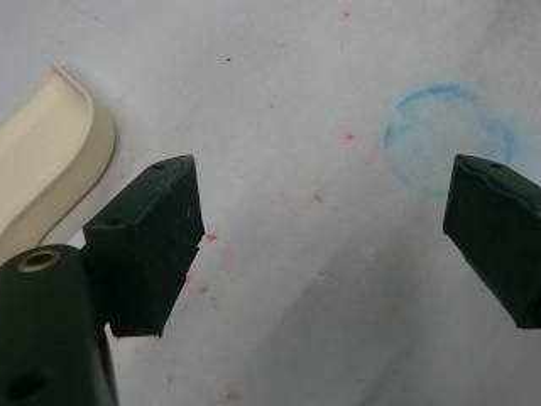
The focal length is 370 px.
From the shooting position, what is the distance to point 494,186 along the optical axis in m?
0.08

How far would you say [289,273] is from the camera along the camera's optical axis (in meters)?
0.13

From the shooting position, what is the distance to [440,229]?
12.0 cm

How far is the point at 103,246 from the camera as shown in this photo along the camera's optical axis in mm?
76

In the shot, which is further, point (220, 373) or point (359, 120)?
point (359, 120)

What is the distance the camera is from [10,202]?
7.93 inches

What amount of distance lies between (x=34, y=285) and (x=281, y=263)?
0.08 metres

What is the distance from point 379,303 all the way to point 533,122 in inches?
3.37

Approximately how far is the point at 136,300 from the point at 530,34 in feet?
0.56

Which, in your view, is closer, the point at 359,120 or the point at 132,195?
the point at 132,195

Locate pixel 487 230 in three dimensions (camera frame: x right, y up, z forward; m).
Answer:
(0.052, -0.007, 0.083)

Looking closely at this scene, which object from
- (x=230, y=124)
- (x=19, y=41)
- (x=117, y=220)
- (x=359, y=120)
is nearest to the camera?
(x=117, y=220)

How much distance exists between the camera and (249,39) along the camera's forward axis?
0.636ft

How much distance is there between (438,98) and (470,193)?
6.7 cm

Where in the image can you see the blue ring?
(447, 134)

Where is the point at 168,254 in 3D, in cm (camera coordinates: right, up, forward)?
(-2.4, -1.2, 9.0)

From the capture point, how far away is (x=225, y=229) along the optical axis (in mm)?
150

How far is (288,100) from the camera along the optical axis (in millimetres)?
167
